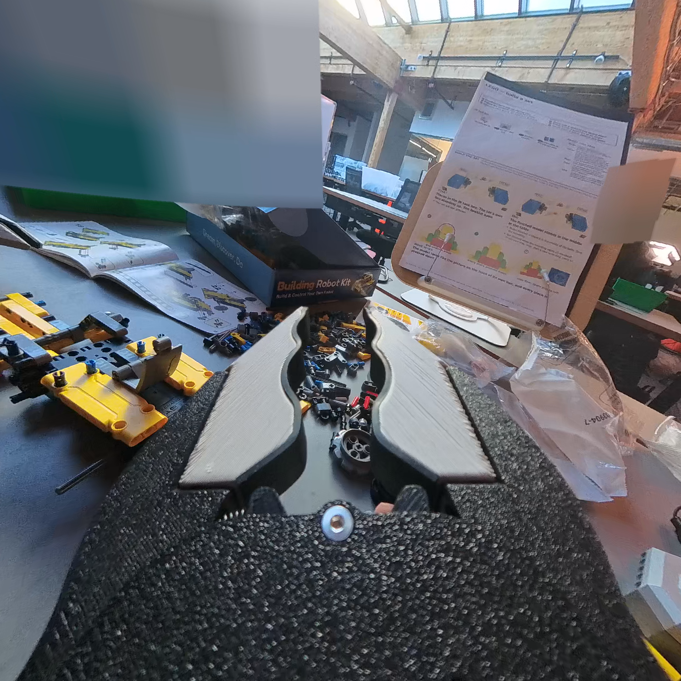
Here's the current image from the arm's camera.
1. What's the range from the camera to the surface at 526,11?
483.6 centimeters.
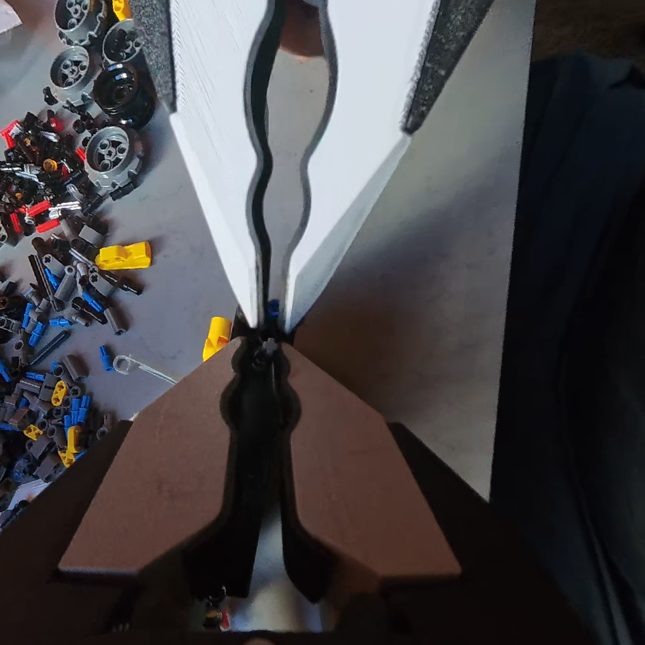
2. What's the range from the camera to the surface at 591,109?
31.9 centimeters.
